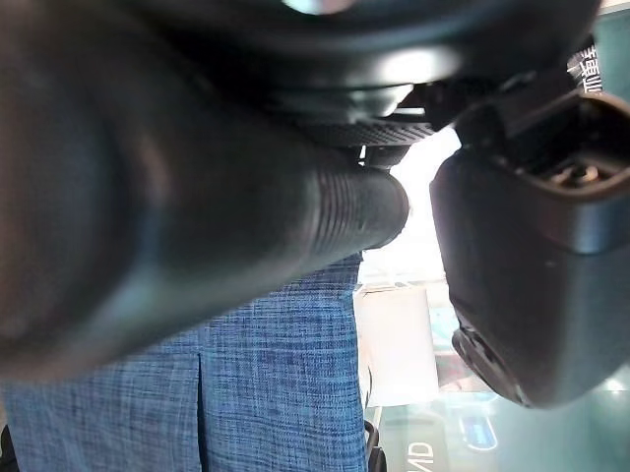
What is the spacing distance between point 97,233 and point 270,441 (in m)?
0.174

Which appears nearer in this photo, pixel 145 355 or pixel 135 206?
pixel 135 206

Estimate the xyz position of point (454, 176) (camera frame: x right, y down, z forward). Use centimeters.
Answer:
(2.6, -1.4, 6.2)

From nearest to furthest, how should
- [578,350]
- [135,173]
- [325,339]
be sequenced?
[135,173]
[578,350]
[325,339]

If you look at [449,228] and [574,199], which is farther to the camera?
[449,228]

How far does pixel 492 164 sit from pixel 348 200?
0.090ft

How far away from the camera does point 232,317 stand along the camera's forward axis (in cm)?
17.9

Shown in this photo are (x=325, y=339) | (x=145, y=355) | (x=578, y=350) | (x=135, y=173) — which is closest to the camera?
(x=135, y=173)

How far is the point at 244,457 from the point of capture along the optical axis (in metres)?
0.175

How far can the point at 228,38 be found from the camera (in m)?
0.037

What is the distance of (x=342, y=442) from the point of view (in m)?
0.152

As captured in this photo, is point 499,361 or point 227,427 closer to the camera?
point 499,361

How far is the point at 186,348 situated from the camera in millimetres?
194

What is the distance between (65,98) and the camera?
0.102 ft

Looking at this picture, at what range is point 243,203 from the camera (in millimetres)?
40

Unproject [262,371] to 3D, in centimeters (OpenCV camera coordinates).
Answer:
(-3.7, 7.1, 17.0)

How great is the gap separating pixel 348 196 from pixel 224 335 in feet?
0.490

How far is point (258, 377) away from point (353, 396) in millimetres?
55

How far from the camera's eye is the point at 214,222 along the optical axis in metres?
0.037

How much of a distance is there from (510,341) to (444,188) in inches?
1.51

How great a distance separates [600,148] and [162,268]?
0.064 m

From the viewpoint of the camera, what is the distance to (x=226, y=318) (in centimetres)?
18.1

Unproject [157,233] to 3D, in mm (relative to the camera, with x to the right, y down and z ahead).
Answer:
(-19, -1, 33)
